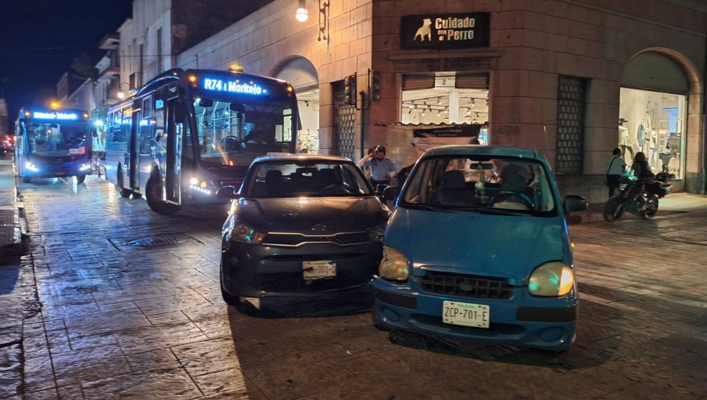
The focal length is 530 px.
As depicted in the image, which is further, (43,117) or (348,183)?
(43,117)

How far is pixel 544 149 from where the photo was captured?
1495 cm

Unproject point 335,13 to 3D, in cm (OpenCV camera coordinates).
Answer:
(-57, -593, 1689)

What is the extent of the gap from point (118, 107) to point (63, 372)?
15.4 metres

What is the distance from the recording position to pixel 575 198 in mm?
5402

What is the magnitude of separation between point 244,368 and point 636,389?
2.90 m

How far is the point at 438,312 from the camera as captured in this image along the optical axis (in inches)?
159

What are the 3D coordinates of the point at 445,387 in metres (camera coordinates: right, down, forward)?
(0.66, 1.34, 3.80)

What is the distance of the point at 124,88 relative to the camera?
149 feet

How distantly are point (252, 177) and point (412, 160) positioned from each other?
7340 millimetres

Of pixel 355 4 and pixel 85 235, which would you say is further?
pixel 355 4

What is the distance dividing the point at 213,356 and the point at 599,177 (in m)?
14.8

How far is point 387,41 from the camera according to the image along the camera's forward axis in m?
15.3

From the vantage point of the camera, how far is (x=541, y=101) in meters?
14.9

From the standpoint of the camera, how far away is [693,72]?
62.8ft

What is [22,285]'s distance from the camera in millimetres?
6582

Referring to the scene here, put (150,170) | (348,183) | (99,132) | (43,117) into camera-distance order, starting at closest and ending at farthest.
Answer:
(348,183) → (150,170) → (43,117) → (99,132)

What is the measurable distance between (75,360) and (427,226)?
3074 millimetres

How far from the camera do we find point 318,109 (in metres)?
19.4

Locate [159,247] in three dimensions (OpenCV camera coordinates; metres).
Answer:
(-3.32, 0.81, 9.08)

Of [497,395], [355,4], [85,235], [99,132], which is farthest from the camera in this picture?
[99,132]

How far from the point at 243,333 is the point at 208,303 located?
1.13 metres

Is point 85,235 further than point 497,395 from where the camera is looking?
Yes
